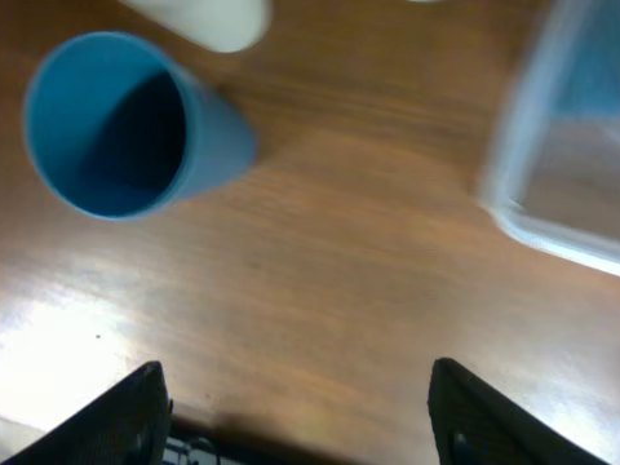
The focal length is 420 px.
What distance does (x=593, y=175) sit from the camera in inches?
13.39

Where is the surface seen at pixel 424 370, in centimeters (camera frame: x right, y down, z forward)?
(10.4, 12.6, 38.3)

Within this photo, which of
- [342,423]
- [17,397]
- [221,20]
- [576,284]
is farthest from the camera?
[17,397]

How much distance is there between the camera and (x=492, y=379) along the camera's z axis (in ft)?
1.236

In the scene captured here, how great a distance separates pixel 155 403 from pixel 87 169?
0.652 ft

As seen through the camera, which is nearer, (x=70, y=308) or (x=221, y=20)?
(x=221, y=20)

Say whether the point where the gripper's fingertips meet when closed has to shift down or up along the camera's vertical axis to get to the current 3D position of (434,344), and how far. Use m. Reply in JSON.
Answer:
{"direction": "down", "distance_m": 0.067}

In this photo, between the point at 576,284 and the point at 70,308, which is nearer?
the point at 576,284

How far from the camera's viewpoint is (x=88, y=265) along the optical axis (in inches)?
15.96

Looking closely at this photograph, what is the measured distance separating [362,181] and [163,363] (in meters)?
0.263

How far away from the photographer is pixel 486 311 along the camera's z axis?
36.8 cm

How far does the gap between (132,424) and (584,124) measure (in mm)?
382

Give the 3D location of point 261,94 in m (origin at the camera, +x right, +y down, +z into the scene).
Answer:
(-0.042, -0.118, 0.360)

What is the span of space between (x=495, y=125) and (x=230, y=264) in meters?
0.257

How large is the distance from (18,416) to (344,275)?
38.7 centimetres

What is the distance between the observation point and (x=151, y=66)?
0.252 meters

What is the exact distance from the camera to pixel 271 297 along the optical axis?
38.9 cm

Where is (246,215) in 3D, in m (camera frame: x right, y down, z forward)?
(-0.058, -0.016, 0.379)

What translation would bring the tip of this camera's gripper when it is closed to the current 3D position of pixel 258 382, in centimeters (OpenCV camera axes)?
(-4.7, 11.2, 30.9)

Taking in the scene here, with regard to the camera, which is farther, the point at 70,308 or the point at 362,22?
the point at 70,308

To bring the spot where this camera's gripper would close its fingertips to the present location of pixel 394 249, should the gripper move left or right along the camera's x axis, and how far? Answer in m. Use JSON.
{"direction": "right", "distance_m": 0.076}

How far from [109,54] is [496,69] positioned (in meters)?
0.283

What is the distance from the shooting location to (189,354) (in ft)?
1.339

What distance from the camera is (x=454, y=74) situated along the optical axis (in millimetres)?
340

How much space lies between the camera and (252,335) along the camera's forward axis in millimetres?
397

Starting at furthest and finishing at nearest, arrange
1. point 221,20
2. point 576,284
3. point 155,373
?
point 576,284
point 221,20
point 155,373

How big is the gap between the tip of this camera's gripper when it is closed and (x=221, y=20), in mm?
262
